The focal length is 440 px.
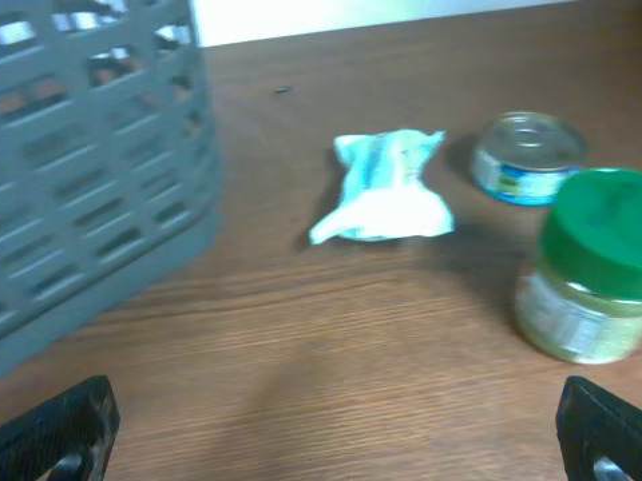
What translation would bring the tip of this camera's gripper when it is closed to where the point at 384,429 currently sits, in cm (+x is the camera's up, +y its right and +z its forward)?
(-6.0, 2.8, 12.1)

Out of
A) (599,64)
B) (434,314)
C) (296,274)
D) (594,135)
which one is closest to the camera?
(434,314)

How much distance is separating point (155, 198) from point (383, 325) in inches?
5.99

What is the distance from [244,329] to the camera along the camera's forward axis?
0.264 meters

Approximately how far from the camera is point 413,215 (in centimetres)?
25.7

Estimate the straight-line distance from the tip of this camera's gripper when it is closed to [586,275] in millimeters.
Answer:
145

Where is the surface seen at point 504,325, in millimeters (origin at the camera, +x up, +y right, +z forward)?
(-50, 108, 249)

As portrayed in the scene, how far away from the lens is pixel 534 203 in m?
0.310

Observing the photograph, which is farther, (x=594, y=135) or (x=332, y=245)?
(x=594, y=135)

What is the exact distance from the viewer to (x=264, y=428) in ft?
0.730

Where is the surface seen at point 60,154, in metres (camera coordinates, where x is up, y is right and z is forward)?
(0.040, -0.120, 0.204)

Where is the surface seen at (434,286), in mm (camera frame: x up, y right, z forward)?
(-29, 72, 273)

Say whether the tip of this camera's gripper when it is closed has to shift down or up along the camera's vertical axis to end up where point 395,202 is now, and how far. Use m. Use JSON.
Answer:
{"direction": "up", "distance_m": 0.057}

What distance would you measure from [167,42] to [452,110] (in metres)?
0.279

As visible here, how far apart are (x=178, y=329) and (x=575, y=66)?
1.558 ft

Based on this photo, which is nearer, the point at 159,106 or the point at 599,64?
the point at 159,106

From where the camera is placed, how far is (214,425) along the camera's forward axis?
0.226m

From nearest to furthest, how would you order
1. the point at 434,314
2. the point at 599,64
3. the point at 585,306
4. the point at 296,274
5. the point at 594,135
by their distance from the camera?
the point at 585,306, the point at 434,314, the point at 296,274, the point at 594,135, the point at 599,64

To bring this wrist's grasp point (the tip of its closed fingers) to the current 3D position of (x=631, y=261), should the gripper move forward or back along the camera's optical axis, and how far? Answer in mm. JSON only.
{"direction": "forward", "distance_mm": 77}

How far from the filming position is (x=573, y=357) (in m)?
0.220

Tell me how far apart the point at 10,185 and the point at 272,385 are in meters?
0.158

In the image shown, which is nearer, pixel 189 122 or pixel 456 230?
pixel 189 122

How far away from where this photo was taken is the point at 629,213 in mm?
188

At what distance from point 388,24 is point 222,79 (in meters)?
0.236

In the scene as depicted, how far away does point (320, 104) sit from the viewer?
1.438ft

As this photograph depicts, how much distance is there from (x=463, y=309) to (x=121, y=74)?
223mm

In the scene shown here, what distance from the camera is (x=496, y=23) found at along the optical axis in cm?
54.8
